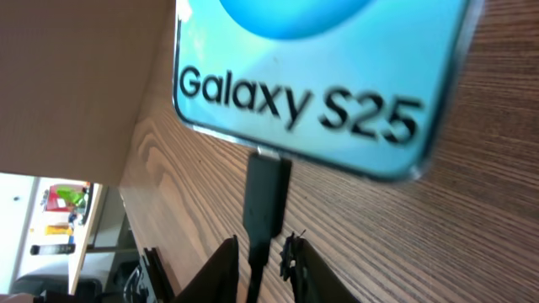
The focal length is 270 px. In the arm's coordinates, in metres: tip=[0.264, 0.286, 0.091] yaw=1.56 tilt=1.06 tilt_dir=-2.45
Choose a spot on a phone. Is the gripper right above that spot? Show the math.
Phone: at (315, 78)
Going straight down, the gripper lands at: (400, 245)
Offset right in the picture: about 0.046 m, after correcting for the viewing angle (in raw pixels, the point is left of the landing spot)
Offset up in the picture: about 0.037 m
Picture right, in the arm's axes = (cos(yaw), sin(yaw)) = (cos(1.56), sin(1.56)) = (0.011, 1.000)
Picture up, in the arm's axes = (-sin(yaw), cos(yaw)) = (-1.000, 0.011)
Move = offset right * picture right + offset up * picture up = 0.046 * (0.011, 1.000) + 0.037 * (-1.000, 0.011) = (-0.036, 0.046) m
Goal = tip + move = (0.264, 0.286) + (-0.036, 0.046) = (0.228, 0.332) m
Length of the move = sqrt((-0.036)^2 + 0.046^2) = 0.058 m
Lined up (within 0.02 m)? 0.058 >= 0.02, so no
